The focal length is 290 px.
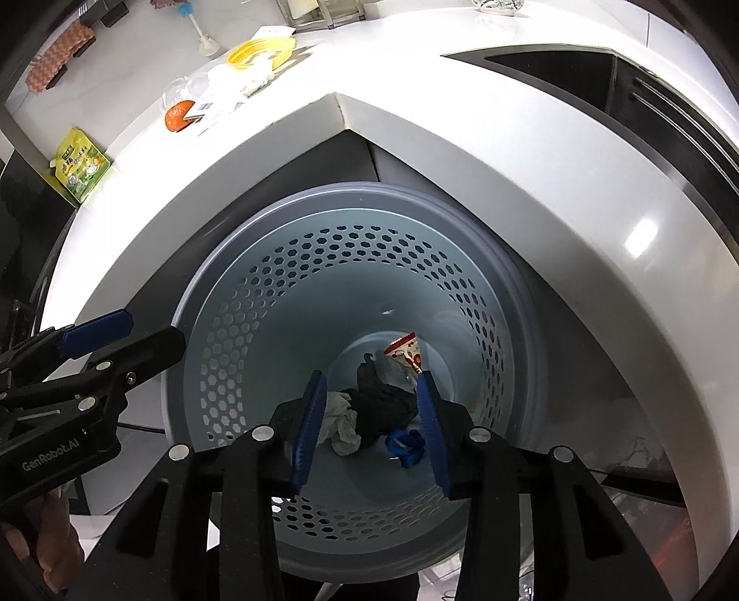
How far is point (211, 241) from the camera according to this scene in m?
0.201

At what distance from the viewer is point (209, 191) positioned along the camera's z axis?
162 millimetres

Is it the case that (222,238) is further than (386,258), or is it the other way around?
(386,258)

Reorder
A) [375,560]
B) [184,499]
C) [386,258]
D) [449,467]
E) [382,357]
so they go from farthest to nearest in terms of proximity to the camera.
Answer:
[382,357] → [386,258] → [375,560] → [449,467] → [184,499]

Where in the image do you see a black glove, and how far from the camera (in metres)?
(381, 399), 0.360 metres

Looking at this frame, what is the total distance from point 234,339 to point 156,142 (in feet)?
1.023

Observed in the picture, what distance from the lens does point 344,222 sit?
21.6 cm

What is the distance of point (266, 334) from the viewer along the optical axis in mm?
286

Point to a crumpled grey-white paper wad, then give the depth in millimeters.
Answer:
[341, 423], 334 millimeters

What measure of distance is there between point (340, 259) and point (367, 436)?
0.759 ft

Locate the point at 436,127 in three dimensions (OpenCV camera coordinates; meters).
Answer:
(0.030, -0.086, 0.108)

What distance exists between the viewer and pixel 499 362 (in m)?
0.168

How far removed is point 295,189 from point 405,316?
0.620 feet

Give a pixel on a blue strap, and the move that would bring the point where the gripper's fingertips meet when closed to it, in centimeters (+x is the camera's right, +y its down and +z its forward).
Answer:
(406, 446), offset (4.1, 12.1, 18.5)

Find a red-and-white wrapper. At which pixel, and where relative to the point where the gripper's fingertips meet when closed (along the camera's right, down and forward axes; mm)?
[406,353], offset (44, 12, 227)

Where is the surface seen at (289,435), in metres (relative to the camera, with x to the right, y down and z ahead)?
(-0.025, 0.037, 0.079)

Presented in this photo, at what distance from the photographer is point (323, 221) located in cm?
21.6

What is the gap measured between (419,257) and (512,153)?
13.5 centimetres

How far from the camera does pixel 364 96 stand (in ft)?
0.445

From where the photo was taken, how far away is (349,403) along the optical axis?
13.96 inches

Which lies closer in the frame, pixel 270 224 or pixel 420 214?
pixel 420 214
